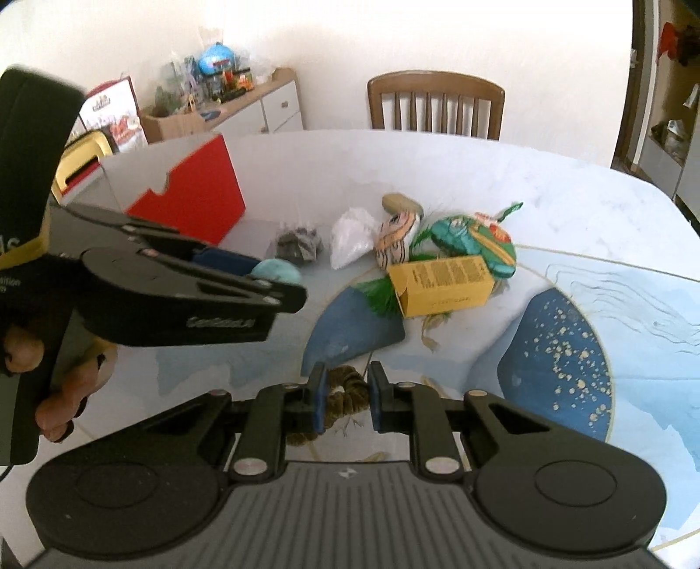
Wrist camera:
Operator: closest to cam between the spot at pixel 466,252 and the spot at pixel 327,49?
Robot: spot at pixel 466,252
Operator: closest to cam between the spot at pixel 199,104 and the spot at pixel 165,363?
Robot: spot at pixel 165,363
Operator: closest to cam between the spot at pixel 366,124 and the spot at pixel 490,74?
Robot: spot at pixel 490,74
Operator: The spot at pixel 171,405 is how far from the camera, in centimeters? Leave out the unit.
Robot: 21.7
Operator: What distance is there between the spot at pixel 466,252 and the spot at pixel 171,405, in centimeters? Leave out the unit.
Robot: 27.0
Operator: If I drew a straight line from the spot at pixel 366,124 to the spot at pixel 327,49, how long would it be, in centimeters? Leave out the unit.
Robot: 33.7
